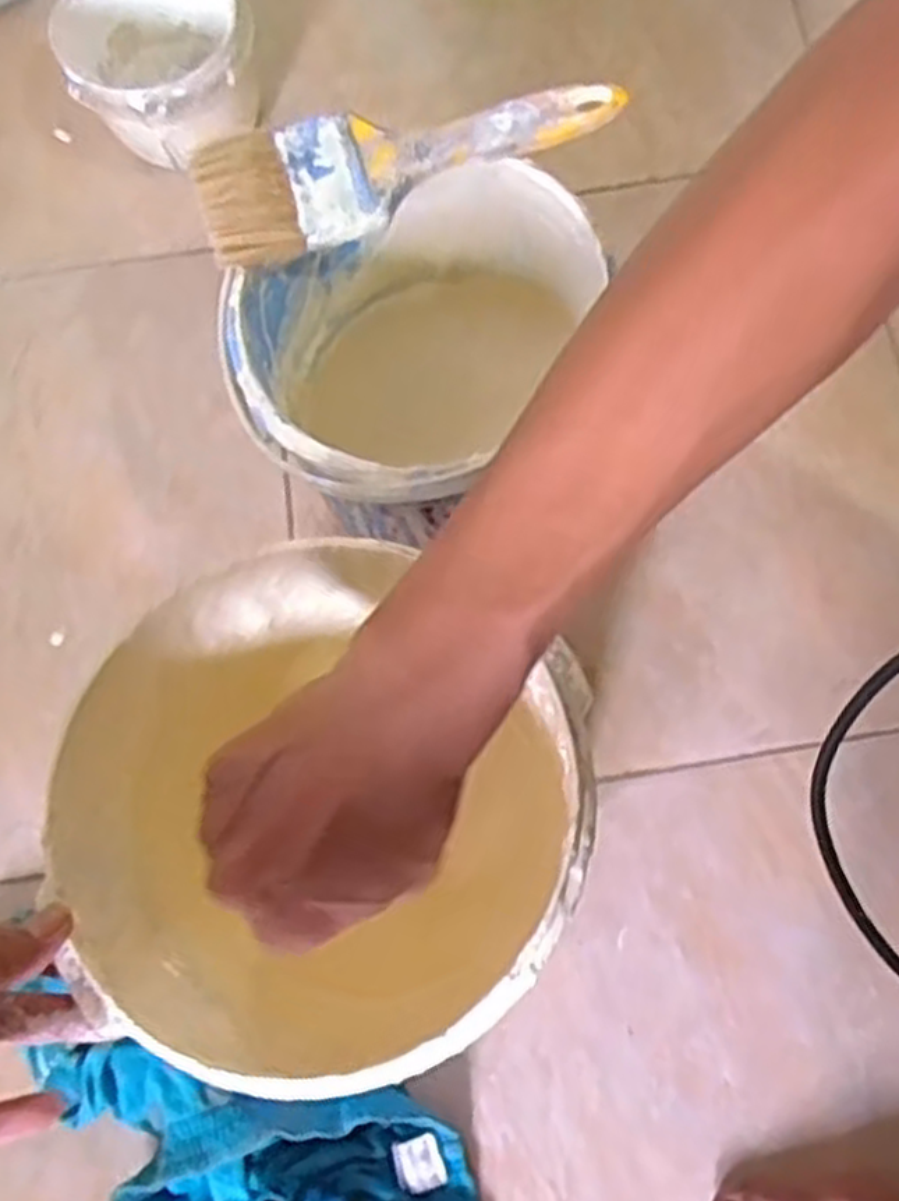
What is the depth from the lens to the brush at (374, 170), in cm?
47.1
